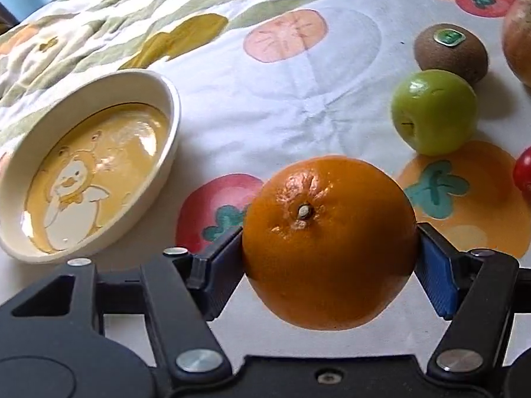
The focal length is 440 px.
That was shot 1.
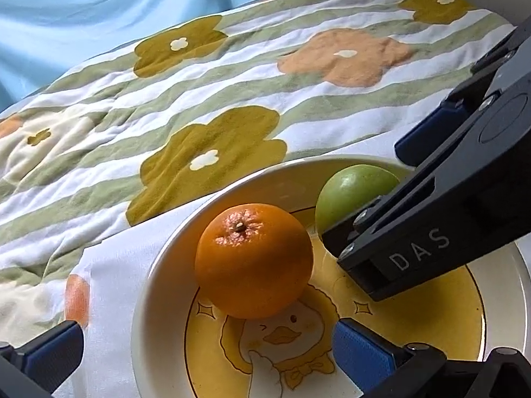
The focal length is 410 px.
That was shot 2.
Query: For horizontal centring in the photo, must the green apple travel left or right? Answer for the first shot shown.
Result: Left
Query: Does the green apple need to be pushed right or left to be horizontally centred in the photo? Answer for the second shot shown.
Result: Left
